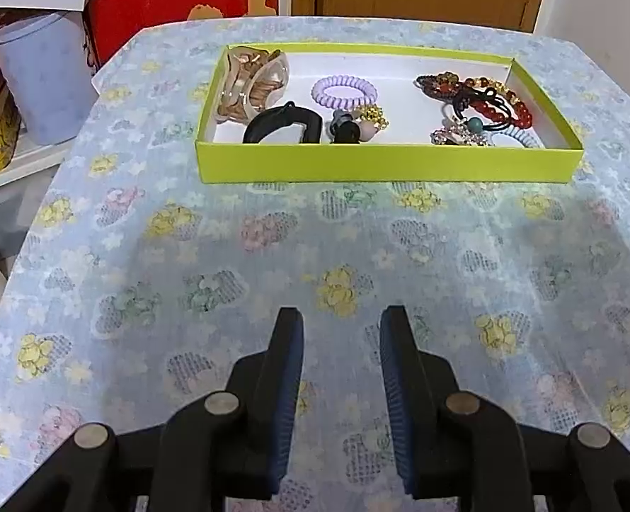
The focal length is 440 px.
In this picture, how far from the camera is the point at 112,303? Use a full sentence.
The camera is separated from the point at 112,303 by 22.4 centimeters.

Not the pixel distance, the real one: how far is the point at 393,292 from the point at 459,6? Use a full sentence.
Taking depth into account, the point at 393,292 and the point at 459,6 are 124.7 centimeters apart.

How far is the point at 182,54 from where the picture was taken? Use a full sentence.
Relative to the camera, the point at 182,54 sits at a depth of 41.2 centimeters.

